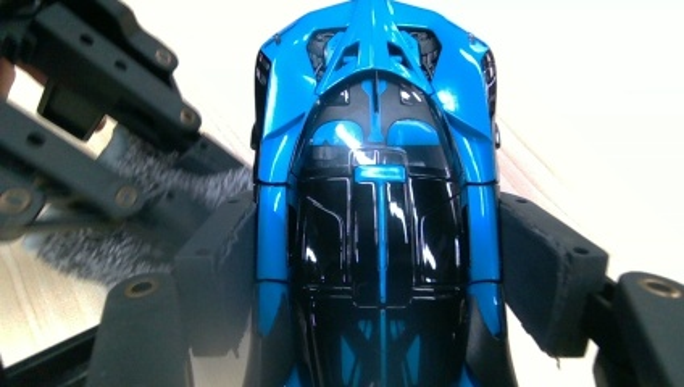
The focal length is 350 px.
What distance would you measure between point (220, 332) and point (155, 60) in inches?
3.76

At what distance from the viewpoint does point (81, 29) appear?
0.329 ft

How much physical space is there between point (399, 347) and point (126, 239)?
85 millimetres

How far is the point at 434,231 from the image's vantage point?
7.8 cm

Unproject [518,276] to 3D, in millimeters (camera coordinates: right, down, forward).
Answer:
(39, 18, 76)

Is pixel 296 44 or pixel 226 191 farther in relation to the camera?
pixel 226 191

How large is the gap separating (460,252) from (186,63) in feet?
0.809

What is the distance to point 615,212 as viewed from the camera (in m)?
0.196

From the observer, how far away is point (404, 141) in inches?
3.14

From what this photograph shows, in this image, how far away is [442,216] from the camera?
79mm

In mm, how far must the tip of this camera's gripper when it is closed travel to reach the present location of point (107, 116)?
100

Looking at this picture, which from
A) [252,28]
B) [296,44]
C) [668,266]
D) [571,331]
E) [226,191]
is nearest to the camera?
[571,331]

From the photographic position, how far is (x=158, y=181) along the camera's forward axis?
0.384 ft

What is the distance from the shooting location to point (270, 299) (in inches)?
3.05

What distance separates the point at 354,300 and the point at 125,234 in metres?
0.074

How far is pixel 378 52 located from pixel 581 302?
0.224ft

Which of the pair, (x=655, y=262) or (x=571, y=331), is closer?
(x=571, y=331)

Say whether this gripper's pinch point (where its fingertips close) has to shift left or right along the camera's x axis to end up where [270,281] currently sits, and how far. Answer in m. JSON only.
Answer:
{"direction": "left", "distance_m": 0.025}

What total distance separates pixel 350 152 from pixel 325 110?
1.2 centimetres

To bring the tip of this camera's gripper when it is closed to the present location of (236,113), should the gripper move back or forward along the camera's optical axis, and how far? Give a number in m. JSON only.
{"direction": "forward", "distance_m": 0.121}

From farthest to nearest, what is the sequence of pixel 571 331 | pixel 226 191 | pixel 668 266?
pixel 668 266
pixel 226 191
pixel 571 331

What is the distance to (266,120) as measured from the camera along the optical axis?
8.2cm

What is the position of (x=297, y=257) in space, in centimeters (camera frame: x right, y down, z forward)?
(-1.0, 1.4, 7.9)

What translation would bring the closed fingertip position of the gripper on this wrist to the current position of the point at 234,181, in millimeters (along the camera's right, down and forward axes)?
(-47, -11, 12)

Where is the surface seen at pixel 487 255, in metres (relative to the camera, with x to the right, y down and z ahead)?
(0.033, 0.014, 0.079)

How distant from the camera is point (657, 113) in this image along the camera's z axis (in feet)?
0.722

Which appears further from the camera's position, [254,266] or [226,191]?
[226,191]
